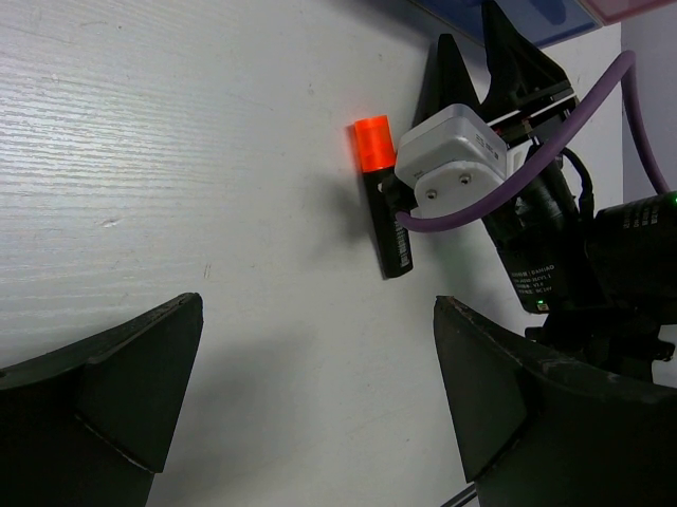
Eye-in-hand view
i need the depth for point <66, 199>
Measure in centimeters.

16.7 cm

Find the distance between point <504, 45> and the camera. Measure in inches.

10.3 in

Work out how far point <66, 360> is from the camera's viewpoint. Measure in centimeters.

8.5 cm

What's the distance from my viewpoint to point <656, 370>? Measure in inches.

9.5 in

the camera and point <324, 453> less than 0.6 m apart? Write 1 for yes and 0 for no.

1

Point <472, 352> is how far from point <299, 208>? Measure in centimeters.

15.2 cm

